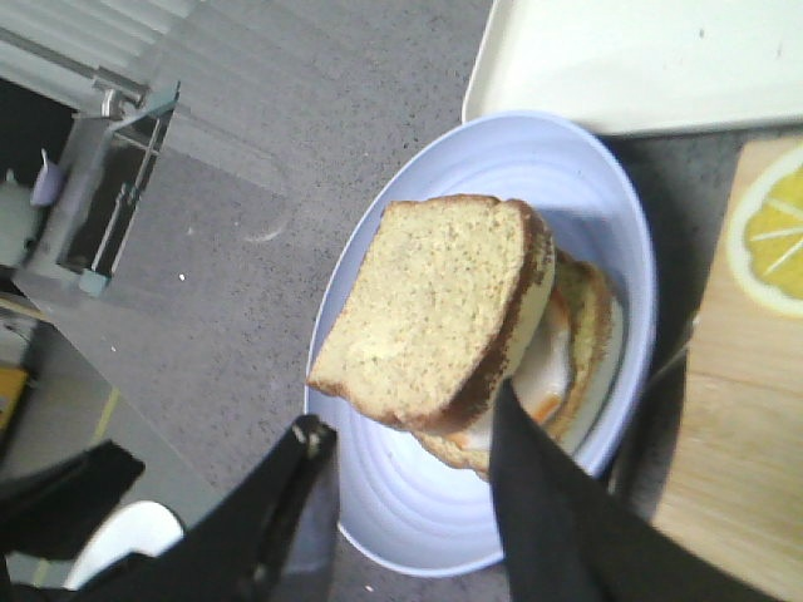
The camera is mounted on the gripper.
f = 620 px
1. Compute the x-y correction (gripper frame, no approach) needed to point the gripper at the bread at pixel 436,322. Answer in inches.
right: 0.5 in; down: 1.3 in
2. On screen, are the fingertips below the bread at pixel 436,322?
yes
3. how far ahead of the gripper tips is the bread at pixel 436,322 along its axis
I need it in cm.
roughly 13.4 cm
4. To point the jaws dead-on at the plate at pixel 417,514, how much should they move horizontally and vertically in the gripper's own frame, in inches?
right: 0.2 in; down: 5.5 in
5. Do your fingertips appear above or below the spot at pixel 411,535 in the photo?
above
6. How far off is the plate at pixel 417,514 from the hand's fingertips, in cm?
roughly 20.1 cm
